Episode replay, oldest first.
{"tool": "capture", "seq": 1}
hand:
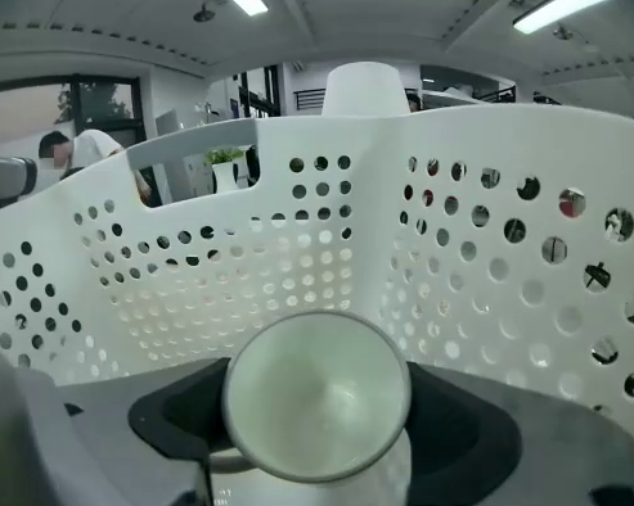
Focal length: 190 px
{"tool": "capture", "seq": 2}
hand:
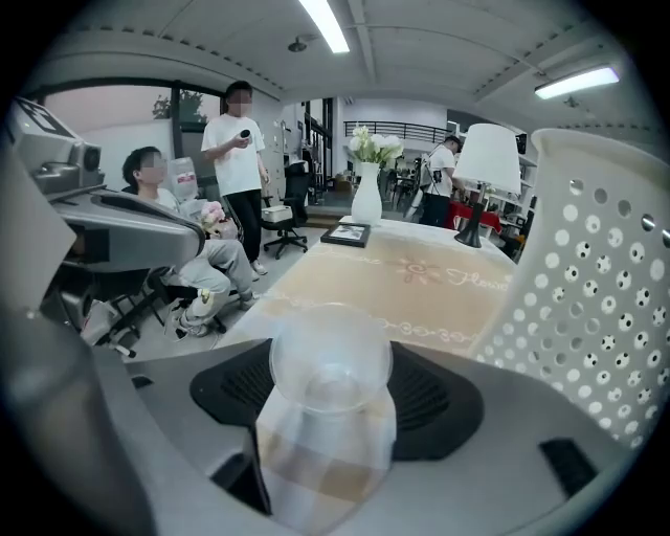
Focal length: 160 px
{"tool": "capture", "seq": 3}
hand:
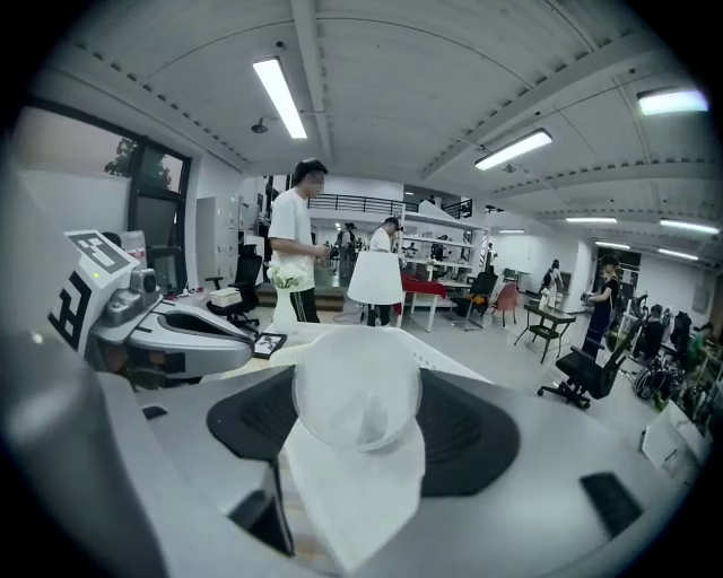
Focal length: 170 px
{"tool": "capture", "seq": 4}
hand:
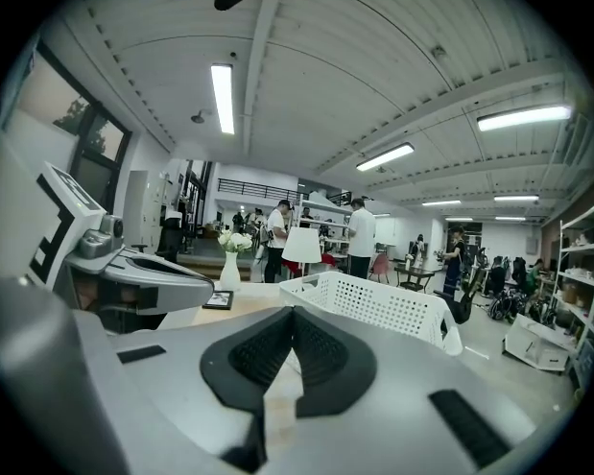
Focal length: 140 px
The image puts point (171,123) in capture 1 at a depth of 187 centimetres.
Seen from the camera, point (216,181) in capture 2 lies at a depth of 205 centimetres.
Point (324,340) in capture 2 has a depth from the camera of 9 centimetres.
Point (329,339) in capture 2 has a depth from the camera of 9 centimetres.
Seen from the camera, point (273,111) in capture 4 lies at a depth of 175 centimetres.
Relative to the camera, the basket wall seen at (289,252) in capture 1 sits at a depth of 14 centimetres.
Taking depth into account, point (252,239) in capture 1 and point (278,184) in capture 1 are 4 centimetres apart.
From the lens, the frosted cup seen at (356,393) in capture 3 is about 9 centimetres away.
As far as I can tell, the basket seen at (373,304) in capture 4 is 38 centimetres from the camera.
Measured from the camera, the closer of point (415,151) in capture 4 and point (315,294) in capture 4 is point (315,294) in capture 4.
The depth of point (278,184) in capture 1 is 11 centimetres.
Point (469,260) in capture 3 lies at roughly 341 centimetres from the camera.
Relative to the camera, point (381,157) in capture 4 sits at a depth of 200 centimetres.
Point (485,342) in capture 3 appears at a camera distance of 211 centimetres.
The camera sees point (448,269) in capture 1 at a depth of 8 centimetres.
